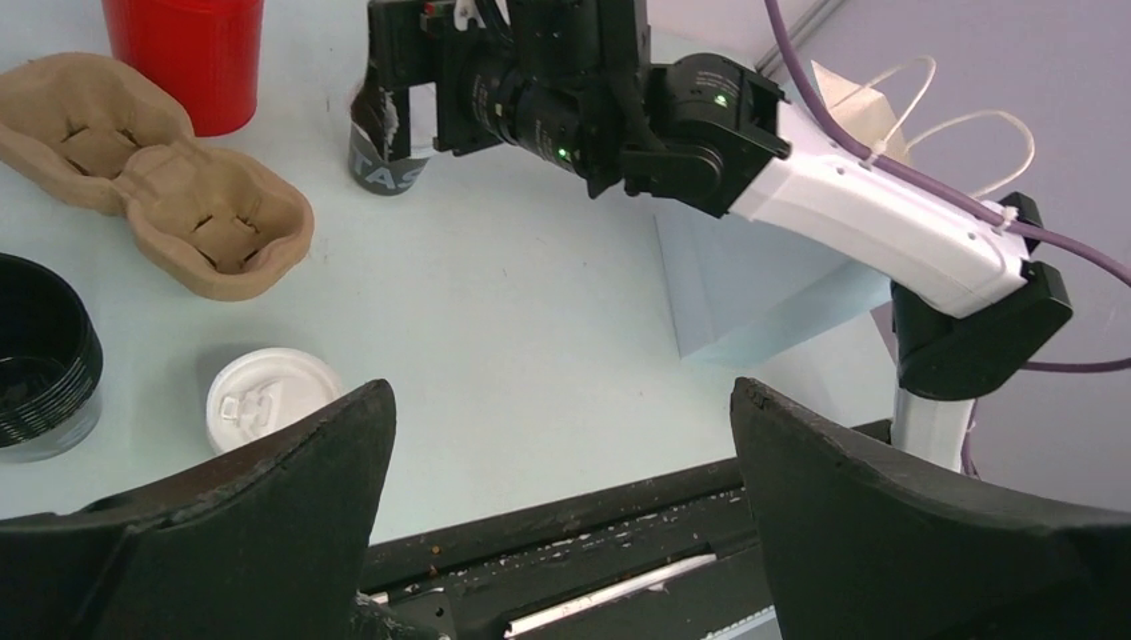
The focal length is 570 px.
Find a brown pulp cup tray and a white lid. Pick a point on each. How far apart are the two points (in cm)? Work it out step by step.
Brown pulp cup tray: at (100, 143), depth ≈ 43.7 cm
White lid: at (276, 386), depth ≈ 42.3 cm
Difference across the image ≈ 23.5 cm
Depth difference = 43.7 - 42.3 = 1.4 cm
Total distance = √(difference across the image² + depth difference²) = √(23.5² + 1.4²) = 23.5 cm
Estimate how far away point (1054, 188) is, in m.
0.76
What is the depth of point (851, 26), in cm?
98.5
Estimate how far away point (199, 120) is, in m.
0.49
